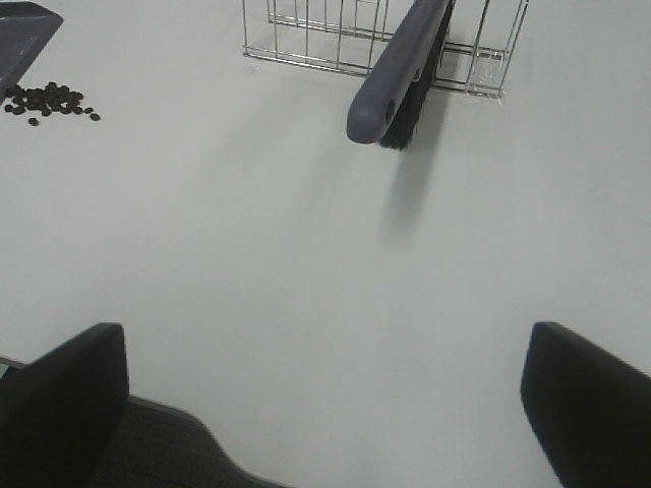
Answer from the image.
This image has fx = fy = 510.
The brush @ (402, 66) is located 11.9 inches from the end effector's fingertips.
